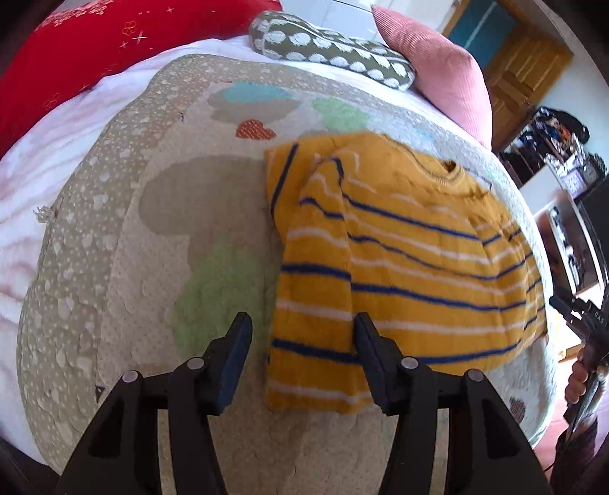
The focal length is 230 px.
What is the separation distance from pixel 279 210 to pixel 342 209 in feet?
0.157

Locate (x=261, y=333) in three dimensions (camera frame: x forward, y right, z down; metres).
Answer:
(0.149, -0.027, 0.051)

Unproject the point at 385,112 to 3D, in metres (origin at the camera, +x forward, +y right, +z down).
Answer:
(0.338, 0.145, -0.253)

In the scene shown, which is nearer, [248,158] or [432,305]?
[432,305]

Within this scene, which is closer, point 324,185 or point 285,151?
point 324,185

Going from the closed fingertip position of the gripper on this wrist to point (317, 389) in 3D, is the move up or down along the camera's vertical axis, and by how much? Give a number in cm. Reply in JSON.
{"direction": "down", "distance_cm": 3.6}

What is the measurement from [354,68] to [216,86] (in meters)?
0.339

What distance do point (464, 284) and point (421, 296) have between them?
0.066 metres

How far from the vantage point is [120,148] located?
171 mm

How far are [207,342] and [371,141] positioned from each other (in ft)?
0.789

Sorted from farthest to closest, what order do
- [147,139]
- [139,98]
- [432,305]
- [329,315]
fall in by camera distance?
1. [139,98]
2. [147,139]
3. [432,305]
4. [329,315]

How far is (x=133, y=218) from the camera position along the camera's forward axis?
6.03 inches

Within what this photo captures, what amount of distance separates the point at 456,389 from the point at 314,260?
0.318 feet

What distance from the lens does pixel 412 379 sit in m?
0.065

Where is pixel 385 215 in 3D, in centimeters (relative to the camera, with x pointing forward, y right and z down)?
(18.5, 6.9, -3.4)

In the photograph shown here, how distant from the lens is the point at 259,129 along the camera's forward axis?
23.6 centimetres

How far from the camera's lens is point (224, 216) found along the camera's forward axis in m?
0.180

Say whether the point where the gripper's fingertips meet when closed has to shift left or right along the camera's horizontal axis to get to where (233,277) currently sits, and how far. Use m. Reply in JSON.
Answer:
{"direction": "left", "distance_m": 0.049}

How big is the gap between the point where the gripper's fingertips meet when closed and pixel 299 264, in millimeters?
30

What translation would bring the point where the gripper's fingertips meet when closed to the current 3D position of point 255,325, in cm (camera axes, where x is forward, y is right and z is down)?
(2.0, -3.1, 1.1)

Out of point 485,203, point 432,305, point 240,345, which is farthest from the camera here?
point 485,203

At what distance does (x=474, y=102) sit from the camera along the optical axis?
0.350 meters

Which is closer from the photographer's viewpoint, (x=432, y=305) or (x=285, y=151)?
(x=432, y=305)

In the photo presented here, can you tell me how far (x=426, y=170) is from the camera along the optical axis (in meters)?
0.256

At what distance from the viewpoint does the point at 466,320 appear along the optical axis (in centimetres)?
15.7

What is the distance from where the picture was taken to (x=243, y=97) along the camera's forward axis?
25.8 centimetres

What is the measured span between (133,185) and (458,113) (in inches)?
27.45
